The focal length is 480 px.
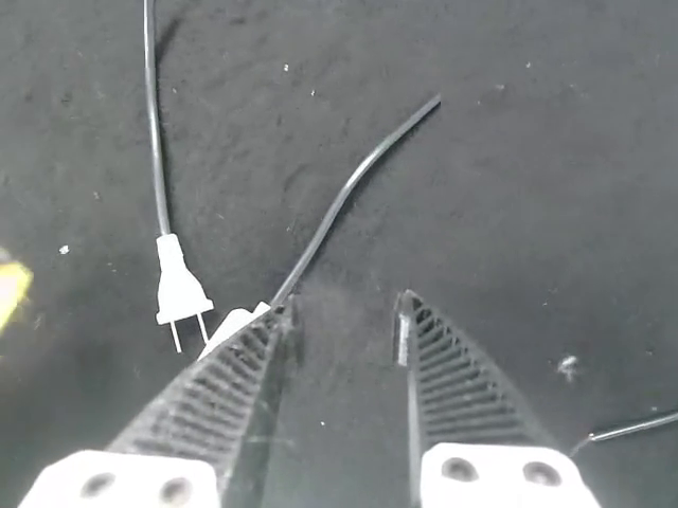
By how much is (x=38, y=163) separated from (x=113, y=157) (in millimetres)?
35

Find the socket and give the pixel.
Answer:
(231,324)

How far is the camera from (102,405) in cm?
22.1

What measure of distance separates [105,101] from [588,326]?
255mm

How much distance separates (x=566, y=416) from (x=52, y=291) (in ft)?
0.810

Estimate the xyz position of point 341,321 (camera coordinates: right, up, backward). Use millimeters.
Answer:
(4, -35, -227)

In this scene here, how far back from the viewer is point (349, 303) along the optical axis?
0.748 ft

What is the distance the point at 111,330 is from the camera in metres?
0.224

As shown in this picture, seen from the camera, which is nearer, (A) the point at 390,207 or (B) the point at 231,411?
(B) the point at 231,411

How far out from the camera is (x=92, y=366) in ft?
0.730

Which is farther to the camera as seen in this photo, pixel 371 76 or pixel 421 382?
pixel 371 76

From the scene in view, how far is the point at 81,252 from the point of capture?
22.7 cm

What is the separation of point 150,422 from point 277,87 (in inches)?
7.25

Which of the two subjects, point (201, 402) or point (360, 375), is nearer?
point (201, 402)

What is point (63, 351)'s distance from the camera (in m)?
0.223

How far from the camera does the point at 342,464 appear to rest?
0.220 metres

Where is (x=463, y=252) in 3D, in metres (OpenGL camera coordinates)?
(0.063, -0.002, -0.232)

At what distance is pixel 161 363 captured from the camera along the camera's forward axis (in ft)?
0.732

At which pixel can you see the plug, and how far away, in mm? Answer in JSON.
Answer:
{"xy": [175, 292], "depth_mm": 224}
